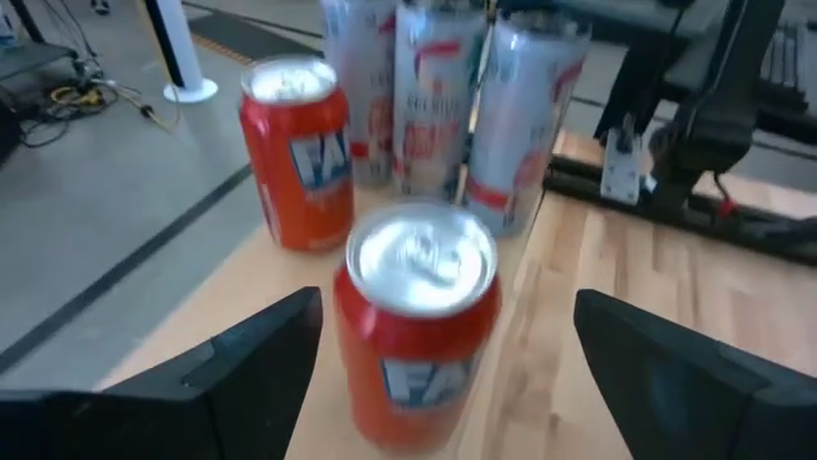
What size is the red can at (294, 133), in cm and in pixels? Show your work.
Real span: about 12.5 cm
Opposite edges: (290, 58), (302, 249)
Apparent span = sqrt((302 - 290)^2 + (249 - 58)^2) = 191 px
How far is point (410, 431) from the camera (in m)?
0.18
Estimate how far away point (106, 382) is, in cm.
23.0
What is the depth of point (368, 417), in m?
0.19
